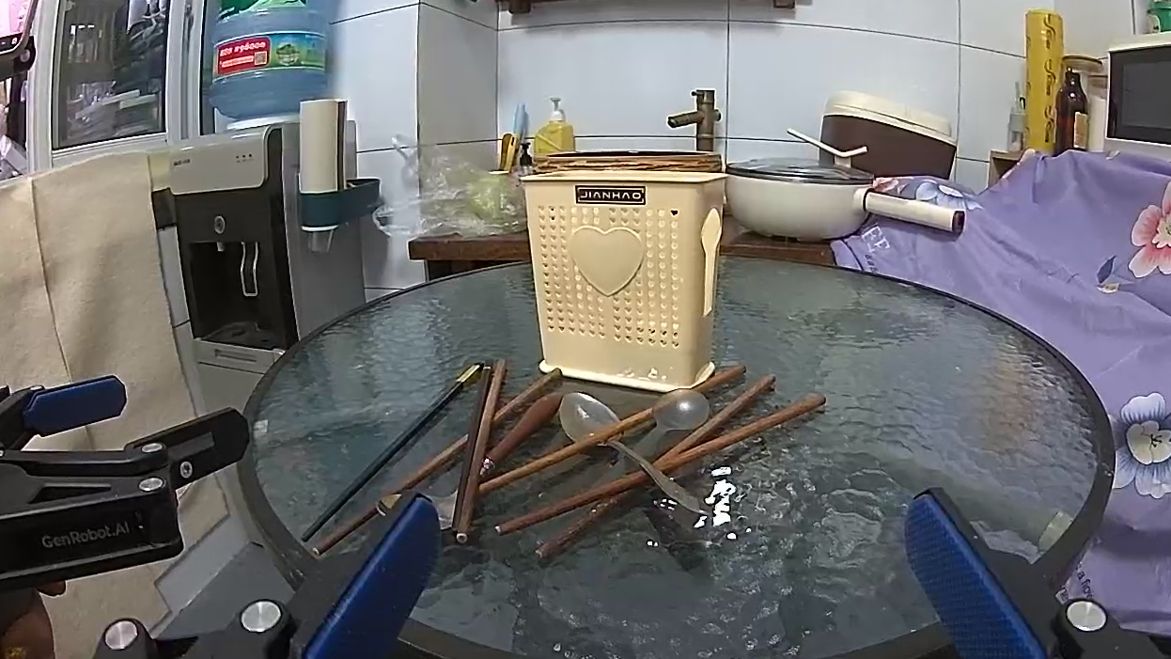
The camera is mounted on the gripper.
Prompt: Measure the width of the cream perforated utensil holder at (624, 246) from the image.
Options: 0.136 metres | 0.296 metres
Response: 0.136 metres

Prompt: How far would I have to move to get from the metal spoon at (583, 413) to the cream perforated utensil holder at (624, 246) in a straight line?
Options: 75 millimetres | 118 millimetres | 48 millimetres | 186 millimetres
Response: 118 millimetres

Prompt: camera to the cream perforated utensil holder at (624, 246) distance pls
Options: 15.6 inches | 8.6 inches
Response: 15.6 inches

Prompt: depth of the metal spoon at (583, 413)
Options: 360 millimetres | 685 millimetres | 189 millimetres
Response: 360 millimetres

